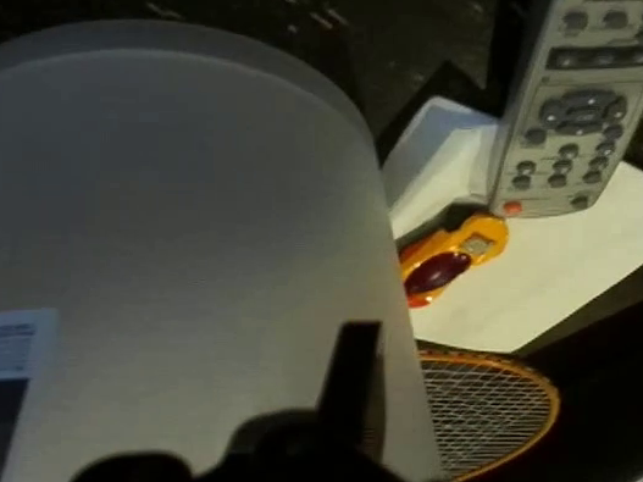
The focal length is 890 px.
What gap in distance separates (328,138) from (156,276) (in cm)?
8.9

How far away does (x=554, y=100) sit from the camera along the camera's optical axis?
285mm

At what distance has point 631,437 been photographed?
811 millimetres

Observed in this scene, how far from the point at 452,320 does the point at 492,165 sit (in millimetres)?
138

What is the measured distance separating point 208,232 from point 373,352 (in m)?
0.11

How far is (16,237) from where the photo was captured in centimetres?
23.4

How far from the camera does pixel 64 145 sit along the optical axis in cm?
25.2

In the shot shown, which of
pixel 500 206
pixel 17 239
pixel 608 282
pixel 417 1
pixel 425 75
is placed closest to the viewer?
pixel 17 239

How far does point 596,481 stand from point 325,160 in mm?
653

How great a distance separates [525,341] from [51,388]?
12.98 inches

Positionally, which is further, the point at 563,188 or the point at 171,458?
the point at 563,188

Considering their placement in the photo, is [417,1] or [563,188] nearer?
[417,1]

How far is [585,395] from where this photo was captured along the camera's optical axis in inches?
33.96

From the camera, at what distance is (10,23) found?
0.28 m

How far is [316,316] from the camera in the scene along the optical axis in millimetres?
249

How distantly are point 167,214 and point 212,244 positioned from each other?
0.01m

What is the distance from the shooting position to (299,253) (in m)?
0.26

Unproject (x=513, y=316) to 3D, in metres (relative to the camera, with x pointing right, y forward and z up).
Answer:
(0.099, 0.456, -0.039)

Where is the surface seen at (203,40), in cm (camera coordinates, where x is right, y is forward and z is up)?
(-3.5, 28.0, 6.1)

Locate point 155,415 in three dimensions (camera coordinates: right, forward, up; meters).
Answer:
(-0.036, 0.205, -0.038)

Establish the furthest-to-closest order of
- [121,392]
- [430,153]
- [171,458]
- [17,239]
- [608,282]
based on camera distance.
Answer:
[608,282]
[430,153]
[17,239]
[121,392]
[171,458]

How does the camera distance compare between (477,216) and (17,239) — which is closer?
(17,239)

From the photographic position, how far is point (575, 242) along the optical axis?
15.75 inches
